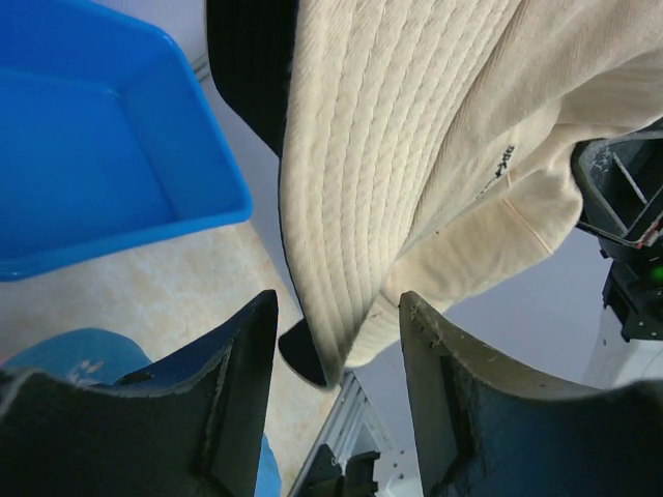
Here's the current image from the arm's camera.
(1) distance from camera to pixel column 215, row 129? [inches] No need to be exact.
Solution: 24 inches.
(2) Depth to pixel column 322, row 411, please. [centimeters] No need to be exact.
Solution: 79 centimeters.
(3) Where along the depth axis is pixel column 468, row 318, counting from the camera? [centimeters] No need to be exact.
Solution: 81 centimeters.
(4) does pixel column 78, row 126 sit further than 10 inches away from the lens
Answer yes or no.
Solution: Yes.
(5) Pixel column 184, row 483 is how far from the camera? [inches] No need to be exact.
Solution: 3 inches.
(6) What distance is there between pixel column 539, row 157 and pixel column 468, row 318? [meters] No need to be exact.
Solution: 0.66 meters.
